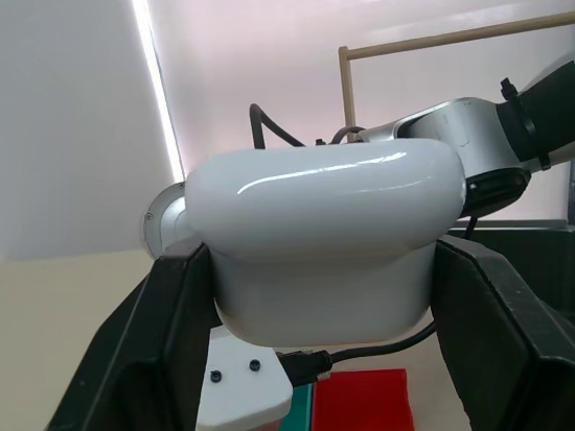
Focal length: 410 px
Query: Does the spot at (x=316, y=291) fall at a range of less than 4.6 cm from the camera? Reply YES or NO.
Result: NO
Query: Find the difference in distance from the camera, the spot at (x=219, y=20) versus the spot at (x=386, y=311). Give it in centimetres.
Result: 88.8 cm
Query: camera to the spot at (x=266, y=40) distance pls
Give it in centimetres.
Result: 97.2 cm
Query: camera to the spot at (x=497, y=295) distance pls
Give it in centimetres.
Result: 6.9 cm
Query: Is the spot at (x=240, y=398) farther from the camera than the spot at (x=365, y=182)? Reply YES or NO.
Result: YES
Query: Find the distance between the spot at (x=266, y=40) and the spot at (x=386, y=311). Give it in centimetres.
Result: 98.5 cm
